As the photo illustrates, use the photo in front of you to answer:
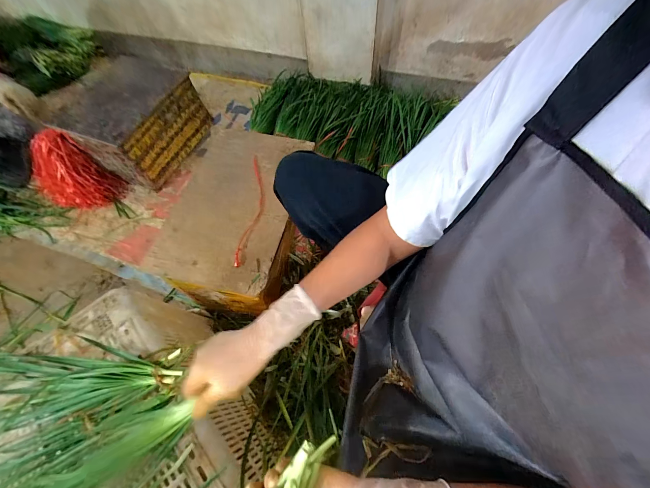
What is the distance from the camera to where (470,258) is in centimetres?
24.4

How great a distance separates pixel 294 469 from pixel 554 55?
1.400ft

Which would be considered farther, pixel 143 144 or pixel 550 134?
pixel 143 144

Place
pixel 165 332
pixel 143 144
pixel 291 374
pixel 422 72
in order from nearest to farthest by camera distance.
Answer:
pixel 165 332
pixel 291 374
pixel 143 144
pixel 422 72

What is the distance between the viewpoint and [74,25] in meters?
1.37

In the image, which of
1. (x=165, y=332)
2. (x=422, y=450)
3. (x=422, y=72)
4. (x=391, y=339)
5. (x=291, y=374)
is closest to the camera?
(x=422, y=450)

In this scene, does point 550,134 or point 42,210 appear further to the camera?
point 42,210

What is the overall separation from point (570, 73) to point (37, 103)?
4.428 ft

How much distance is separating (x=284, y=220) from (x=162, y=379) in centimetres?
38.8

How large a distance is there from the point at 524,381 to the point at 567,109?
0.20 m

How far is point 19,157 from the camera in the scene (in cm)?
108.2

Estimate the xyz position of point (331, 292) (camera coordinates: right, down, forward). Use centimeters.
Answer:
(0.9, 6.9, 39.1)

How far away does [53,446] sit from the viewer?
43.7cm

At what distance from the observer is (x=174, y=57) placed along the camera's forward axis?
4.691 ft

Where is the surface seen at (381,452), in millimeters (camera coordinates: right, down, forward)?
(81, 300, 399)

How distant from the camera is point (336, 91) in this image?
1094 mm

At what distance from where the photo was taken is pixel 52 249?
3.248 feet

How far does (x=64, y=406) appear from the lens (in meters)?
0.46

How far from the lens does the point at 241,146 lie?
78.6 centimetres

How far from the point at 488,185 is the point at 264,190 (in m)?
0.58

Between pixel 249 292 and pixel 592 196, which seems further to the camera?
pixel 249 292

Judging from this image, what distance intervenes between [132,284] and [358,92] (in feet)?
3.61

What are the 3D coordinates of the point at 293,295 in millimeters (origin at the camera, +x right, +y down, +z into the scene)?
(-42, 69, 371)
